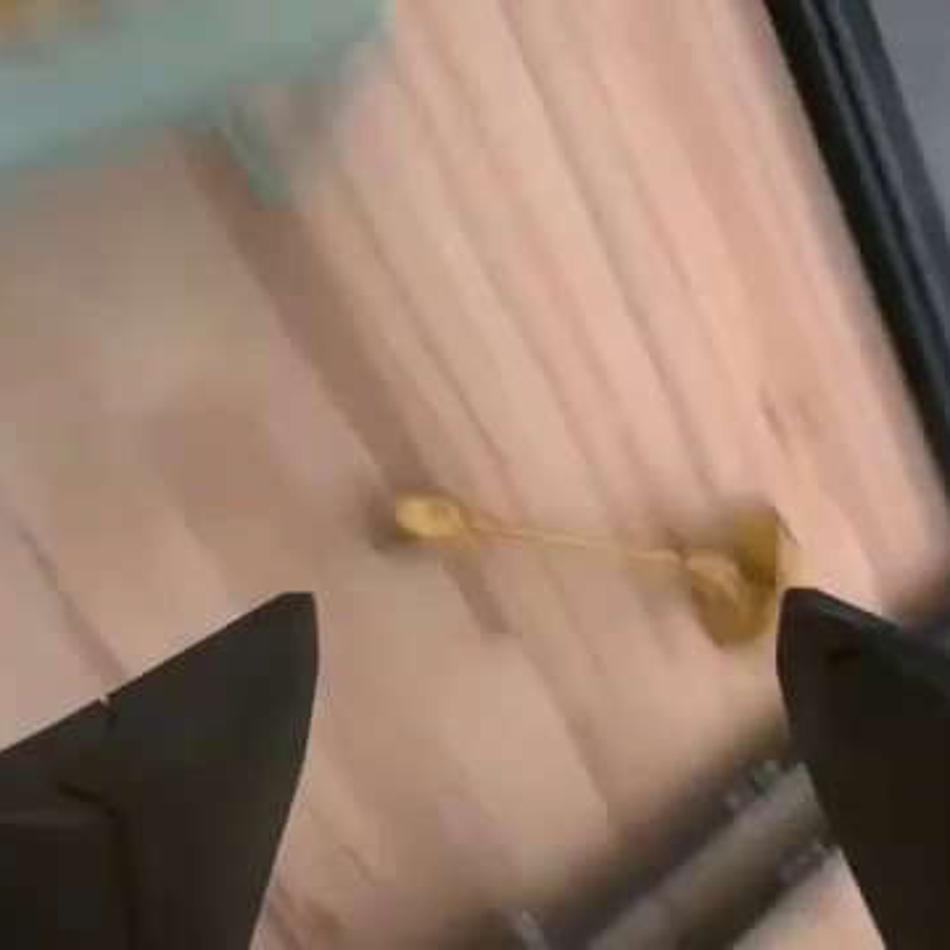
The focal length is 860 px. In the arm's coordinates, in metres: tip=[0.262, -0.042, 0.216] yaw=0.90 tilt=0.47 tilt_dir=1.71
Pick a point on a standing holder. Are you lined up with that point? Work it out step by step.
Standing holder: pixel (737, 592)
Spot straight below the gripper: (304, 512)
Gap right in the image ≈ 0.199 m
Gap up in the image ≈ -0.041 m
Image right, in the arm's axes = (cos(yaw), sin(yaw)) = (cos(0.90), sin(0.90)) = (0.622, 0.783)
Image up, in the arm's axes = (-sin(yaw), cos(yaw)) = (-0.783, 0.622)
Move = gap right × image right + gap up × image up = 0.199 × (0.622, 0.783) + (-0.041) × (-0.783, 0.622) = (0.156, 0.130) m
Target = tip + move = (0.262, -0.042) + (0.156, 0.130) = (0.418, 0.088) m
Length of the move = √(0.156² + 0.130²) = 0.203 m
Lined up (within 0.02 m)? 0.203 ≥ 0.02, so no
